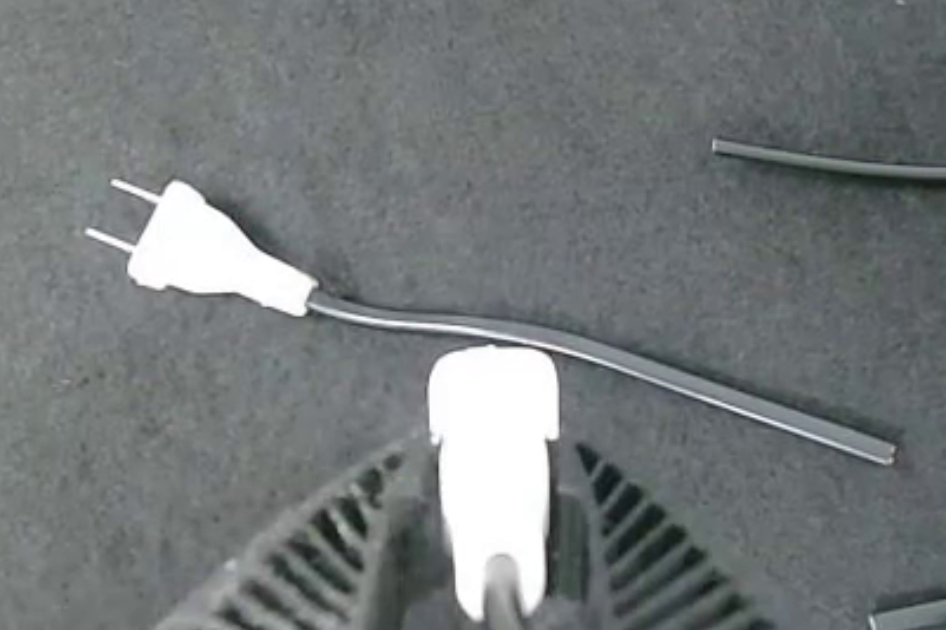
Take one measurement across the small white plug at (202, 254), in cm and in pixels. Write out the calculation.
Physical span ≈ 2.1 cm
Edge pixels: (177, 289), (231, 217)
Apparent span = √((231 − 177)² + (289 − 217)²) = 90 px
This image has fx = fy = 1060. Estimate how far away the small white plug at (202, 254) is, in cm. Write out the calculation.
Distance = focal length × physical span ÷ apparent span = 1060 × 2.1 ÷ 90 = 24.7 cm
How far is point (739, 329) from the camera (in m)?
0.218
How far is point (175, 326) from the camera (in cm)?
24.5
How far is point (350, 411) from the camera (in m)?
0.234
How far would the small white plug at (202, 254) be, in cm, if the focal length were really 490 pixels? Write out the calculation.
Distance = focal length × physical span ÷ apparent span = 490 × 2.1 ÷ 90 = 11.4 cm
